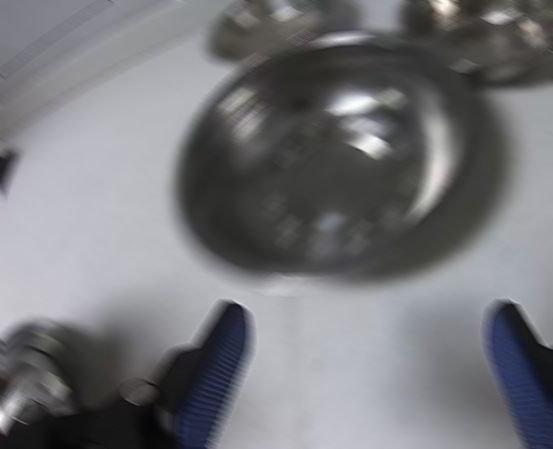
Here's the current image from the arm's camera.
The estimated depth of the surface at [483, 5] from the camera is 25.5 cm.
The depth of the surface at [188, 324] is 26.2 cm.
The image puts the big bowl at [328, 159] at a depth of 27.2 cm.
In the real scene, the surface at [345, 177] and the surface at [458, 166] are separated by 7.7 cm, point to point.
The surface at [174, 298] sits 27.6 cm from the camera.
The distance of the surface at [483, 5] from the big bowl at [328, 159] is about 17.3 cm.
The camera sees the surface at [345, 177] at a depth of 26.0 cm.
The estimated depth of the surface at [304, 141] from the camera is 27.7 cm.
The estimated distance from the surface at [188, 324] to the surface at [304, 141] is 14.4 cm.
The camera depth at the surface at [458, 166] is 20.3 cm.
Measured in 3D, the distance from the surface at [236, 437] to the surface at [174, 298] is 10.4 cm.
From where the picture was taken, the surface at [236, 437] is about 21.3 cm away.
